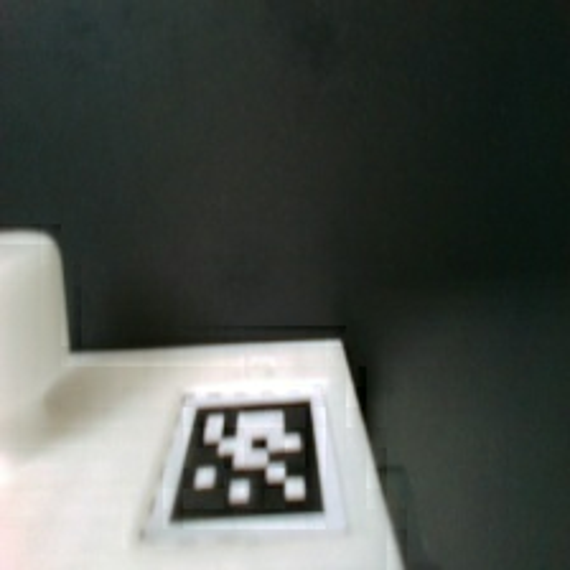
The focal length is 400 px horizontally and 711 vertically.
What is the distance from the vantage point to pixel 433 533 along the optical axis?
94mm

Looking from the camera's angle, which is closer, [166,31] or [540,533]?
[166,31]

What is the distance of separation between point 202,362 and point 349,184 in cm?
3.7

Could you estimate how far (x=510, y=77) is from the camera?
7.9 cm

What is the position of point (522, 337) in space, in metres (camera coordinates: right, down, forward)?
(0.051, 0.007, 0.088)

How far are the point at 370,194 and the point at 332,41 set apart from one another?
0.018 metres

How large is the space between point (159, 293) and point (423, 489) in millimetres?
64

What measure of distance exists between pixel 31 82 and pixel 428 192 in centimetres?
7.8

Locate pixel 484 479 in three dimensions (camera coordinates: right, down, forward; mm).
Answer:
(45, 26, 93)

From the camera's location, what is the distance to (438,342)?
87 mm

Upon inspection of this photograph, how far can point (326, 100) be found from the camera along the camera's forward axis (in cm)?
7.8

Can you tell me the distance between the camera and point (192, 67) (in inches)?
3.02

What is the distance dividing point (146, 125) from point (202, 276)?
2.0 centimetres

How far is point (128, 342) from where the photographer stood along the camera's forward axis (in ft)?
0.278

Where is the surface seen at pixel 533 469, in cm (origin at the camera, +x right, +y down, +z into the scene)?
(5.6, 2.5, 9.3)

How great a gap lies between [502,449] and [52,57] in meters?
0.105

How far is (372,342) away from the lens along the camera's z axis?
8.7 centimetres

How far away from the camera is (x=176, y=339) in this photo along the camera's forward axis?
85 millimetres

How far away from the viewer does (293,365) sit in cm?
8.4
